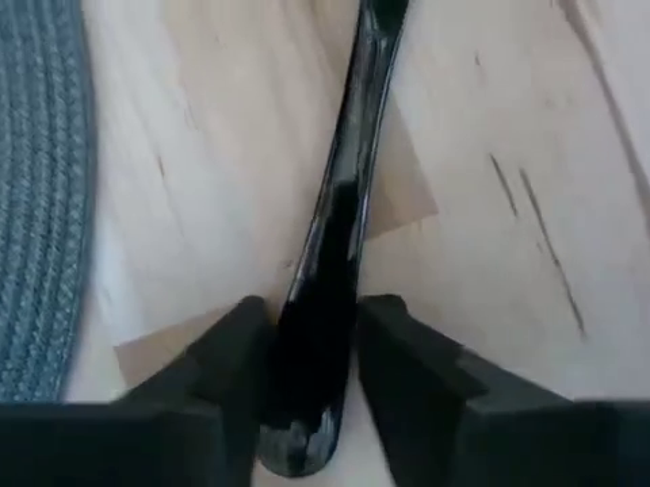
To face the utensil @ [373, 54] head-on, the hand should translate 1.1 cm right and 6.1 cm up.
